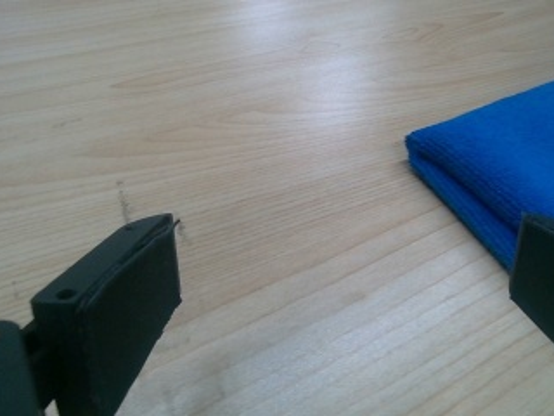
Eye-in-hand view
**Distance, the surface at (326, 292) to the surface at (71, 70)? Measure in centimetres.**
About 21.0 cm, straight-line.

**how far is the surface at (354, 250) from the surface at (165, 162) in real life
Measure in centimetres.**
I'd say 10.3 cm.

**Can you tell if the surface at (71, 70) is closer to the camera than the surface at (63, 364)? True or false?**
false

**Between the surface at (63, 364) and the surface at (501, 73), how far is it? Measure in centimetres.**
Roughly 29.6 cm in a straight line.

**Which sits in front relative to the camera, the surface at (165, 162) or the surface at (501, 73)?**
The closer one is the surface at (165, 162).

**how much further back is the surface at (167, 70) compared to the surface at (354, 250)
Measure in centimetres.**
Depth difference is 8.4 cm.

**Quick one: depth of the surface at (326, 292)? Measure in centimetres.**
It's roughly 14.8 cm from the lens.

